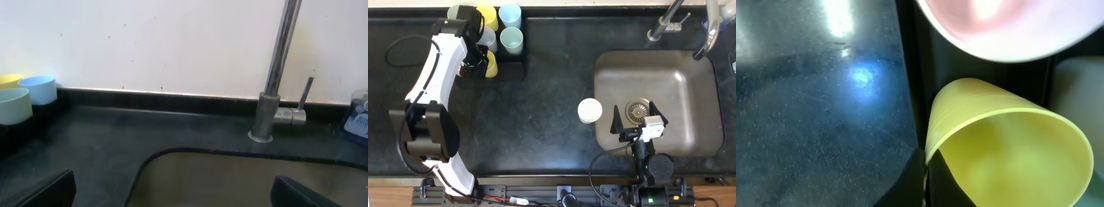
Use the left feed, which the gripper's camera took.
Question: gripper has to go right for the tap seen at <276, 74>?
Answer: Yes.

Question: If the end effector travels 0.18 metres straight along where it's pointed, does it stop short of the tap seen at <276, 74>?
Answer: Yes.

